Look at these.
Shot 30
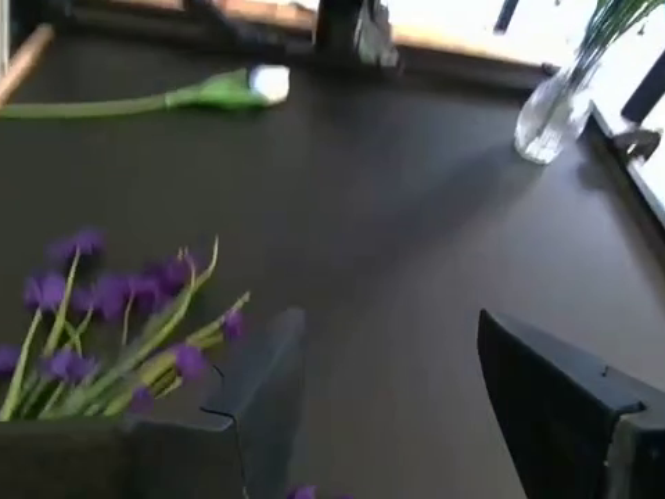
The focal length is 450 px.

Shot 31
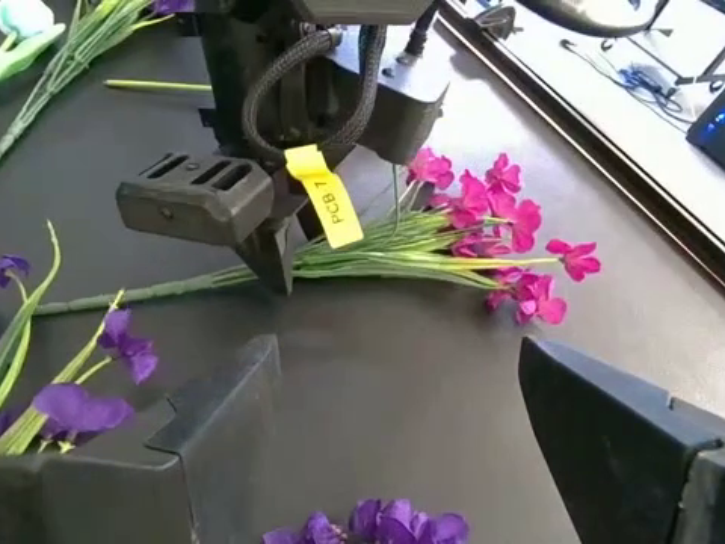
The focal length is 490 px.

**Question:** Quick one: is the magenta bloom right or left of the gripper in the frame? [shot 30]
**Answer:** Left

